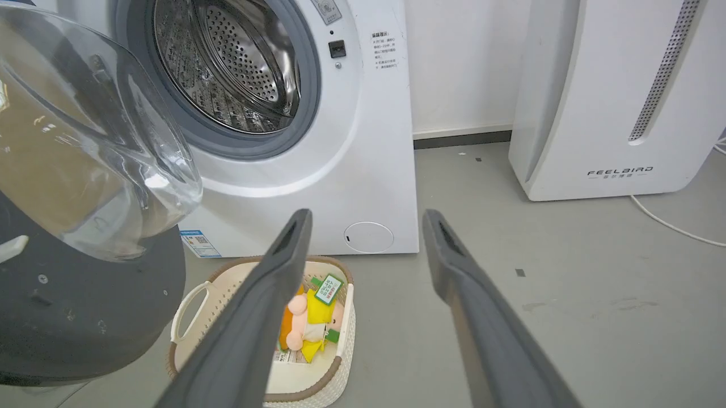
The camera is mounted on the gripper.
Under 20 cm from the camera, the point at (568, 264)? no
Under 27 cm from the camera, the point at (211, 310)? no
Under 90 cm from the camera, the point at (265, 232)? yes
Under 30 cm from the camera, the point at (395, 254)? no
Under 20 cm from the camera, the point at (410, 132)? no
